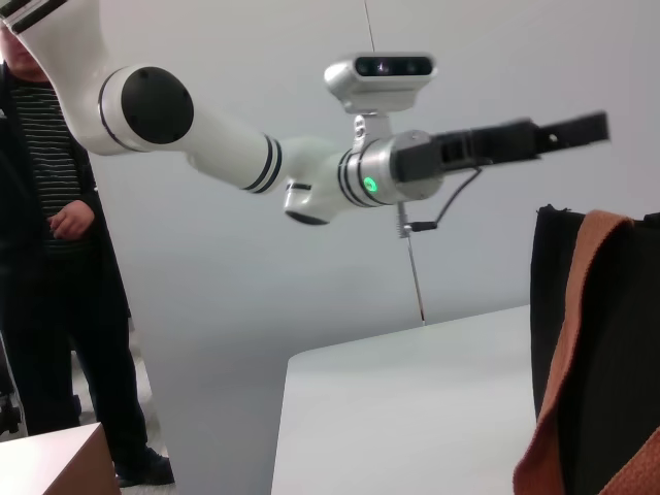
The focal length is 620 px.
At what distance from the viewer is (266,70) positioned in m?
0.814

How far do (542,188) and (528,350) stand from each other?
0.852 ft

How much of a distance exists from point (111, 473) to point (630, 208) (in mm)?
1128

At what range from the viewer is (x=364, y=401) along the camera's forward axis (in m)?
0.651

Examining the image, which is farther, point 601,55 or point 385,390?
point 601,55

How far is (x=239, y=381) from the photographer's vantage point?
2.899ft

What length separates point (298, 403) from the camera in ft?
2.236

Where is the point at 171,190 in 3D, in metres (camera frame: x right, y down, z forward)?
(-0.221, -0.079, 0.836)

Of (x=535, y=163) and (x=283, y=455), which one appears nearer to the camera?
(x=283, y=455)

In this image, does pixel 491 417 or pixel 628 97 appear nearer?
pixel 491 417

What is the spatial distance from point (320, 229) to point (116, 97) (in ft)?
1.455

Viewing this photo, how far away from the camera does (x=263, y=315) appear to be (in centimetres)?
86.9

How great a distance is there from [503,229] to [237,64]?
1.374ft

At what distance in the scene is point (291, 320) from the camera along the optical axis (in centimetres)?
87.1

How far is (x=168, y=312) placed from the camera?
34.02 inches

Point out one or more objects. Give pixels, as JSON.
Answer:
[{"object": "bag", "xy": [603, 352]}]

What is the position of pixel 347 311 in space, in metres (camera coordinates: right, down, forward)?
(0.014, 0.088, 0.872)

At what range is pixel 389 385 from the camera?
681mm
